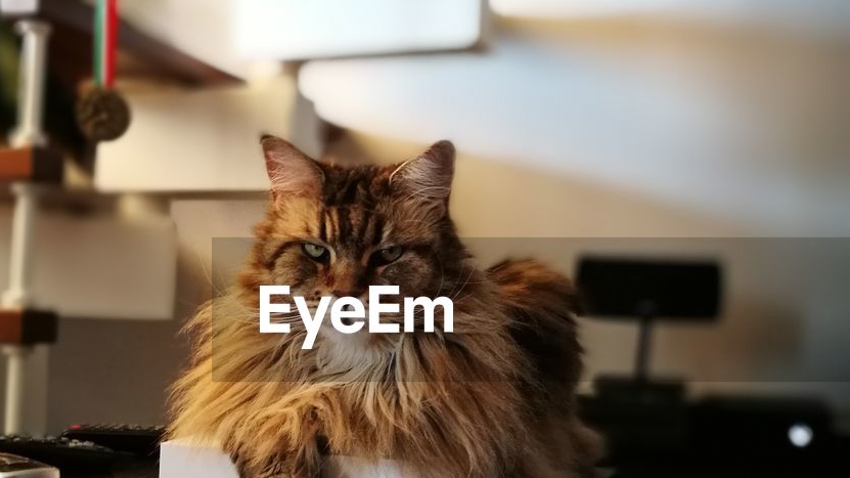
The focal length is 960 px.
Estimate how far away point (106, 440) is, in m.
0.925
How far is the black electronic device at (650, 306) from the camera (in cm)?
123.0
